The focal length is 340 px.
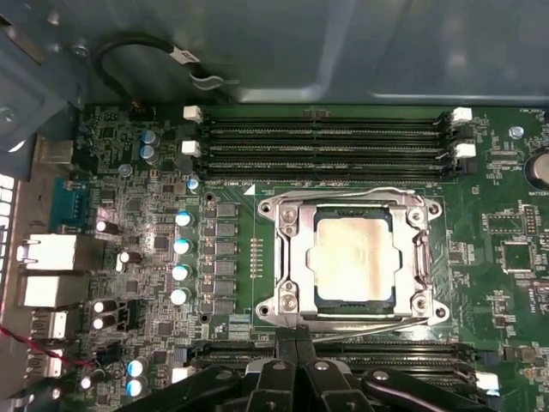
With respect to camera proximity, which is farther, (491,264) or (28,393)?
(491,264)

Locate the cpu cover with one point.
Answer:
(420, 262)

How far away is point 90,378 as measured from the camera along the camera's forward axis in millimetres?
168

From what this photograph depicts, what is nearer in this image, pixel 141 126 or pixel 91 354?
pixel 91 354

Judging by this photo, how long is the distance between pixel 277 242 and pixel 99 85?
4.95 inches

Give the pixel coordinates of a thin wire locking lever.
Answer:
(389, 328)

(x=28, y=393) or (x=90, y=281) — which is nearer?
(x=28, y=393)

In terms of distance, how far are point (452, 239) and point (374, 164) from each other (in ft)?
0.20

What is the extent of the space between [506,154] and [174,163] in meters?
0.19

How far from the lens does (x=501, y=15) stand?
0.13m

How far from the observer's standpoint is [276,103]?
20.4 cm

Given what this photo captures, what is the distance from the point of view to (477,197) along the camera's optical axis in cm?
19.2

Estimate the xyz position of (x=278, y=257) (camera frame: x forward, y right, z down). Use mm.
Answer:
(183, 3, 26)

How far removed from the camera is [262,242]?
188 mm

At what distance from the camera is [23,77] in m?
0.13

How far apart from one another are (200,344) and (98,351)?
0.05 metres

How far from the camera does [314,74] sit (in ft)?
0.59

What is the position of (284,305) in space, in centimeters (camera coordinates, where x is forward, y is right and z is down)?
(17.7, 0.6, 5.0)

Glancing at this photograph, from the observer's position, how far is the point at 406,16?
0.440ft
